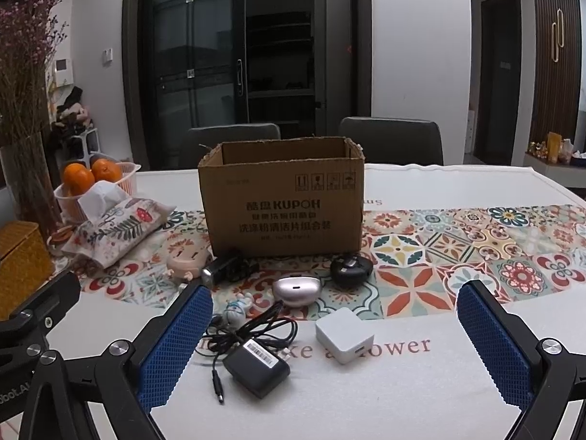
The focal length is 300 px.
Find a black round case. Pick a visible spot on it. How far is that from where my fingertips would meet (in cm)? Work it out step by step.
Where the fingertips would meet: pixel (336, 280), depth ≈ 12.9 cm
Black round case: pixel (353, 271), depth ≈ 37.8 cm
Ahead = object depth − fingertip depth = 37.8 − 12.9 = 24.9 cm
Right of the fingertips ≈ 2.5 cm
Down from the fingertips ≈ 5.9 cm
Straight-line distance = √(ahead² + right² + down²) = √(24.9² + 2.5² + 5.9²) = 25.7 cm
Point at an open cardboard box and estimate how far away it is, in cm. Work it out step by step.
Position in the image: (280, 198)
Edges: (201, 199), (363, 195)
Size in pixels = √((363 − 201)² + (199 − 195)²) = 162 px
Real size ≈ 22.6 cm
Distance from the camera = focal length × real size ÷ size in pixels = 300 × 22.6 ÷ 162 = 41.9 cm
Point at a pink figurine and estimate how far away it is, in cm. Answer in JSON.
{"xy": [186, 260], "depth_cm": 37.3}
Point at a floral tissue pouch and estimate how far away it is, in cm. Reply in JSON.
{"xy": [113, 226], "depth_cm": 41.0}
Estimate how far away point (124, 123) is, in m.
1.58
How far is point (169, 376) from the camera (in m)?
0.07
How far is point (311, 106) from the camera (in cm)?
336.7
